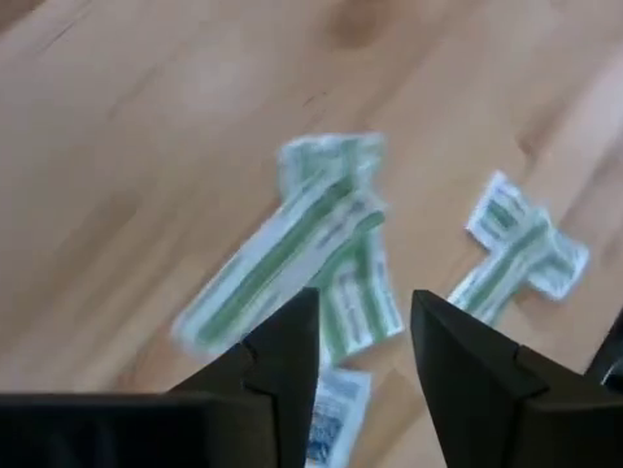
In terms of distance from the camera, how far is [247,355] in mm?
68

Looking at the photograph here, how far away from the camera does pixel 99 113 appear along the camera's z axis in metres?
0.130

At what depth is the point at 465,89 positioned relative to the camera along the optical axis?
0.192 m

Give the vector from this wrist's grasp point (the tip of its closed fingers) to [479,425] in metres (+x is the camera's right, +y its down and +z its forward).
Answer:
(0.013, 0.011, -0.042)

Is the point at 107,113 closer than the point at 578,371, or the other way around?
the point at 107,113

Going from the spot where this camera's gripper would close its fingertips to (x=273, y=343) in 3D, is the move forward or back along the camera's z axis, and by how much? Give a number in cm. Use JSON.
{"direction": "back", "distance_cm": 3.6}

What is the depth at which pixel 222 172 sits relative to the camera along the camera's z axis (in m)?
0.148

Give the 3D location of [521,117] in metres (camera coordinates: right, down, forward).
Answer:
(0.107, -0.059, 0.211)

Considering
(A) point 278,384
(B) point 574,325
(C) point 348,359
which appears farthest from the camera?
(B) point 574,325

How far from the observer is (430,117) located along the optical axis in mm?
185

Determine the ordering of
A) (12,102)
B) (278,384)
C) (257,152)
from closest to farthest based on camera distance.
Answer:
(278,384) → (12,102) → (257,152)

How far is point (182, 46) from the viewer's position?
13.8cm

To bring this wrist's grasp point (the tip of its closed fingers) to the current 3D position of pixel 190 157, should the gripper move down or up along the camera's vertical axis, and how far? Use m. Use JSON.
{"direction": "up", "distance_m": 0.046}

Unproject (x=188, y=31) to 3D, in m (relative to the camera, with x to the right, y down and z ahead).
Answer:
(-0.040, -0.066, 0.138)

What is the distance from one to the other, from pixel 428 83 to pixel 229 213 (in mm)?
105

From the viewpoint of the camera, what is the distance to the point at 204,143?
0.473 feet

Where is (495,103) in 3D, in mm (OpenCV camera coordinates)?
(90, -64, 201)

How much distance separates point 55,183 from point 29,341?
0.157 feet

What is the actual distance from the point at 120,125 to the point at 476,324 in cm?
11.7

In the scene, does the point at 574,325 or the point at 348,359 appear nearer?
the point at 348,359

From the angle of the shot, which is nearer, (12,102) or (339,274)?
(12,102)

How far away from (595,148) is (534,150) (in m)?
0.055

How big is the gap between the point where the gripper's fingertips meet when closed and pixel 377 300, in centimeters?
7.5

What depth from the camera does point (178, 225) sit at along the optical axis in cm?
14.3

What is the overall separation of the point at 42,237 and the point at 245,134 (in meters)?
0.071

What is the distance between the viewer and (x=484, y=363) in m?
0.065

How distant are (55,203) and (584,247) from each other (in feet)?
0.878
